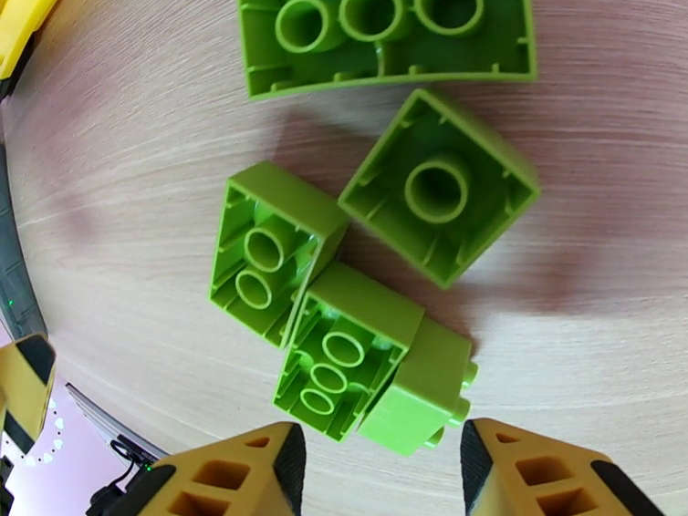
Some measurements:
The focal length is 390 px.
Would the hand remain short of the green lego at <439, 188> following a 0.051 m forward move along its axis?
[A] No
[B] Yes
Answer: [A]
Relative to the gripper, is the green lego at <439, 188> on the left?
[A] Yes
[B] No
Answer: [B]
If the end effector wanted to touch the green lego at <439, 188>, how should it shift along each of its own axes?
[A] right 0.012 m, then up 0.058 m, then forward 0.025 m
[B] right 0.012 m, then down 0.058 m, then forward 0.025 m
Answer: [A]
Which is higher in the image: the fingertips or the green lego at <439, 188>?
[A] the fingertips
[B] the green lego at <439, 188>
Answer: [B]
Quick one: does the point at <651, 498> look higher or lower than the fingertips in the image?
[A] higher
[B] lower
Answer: [B]
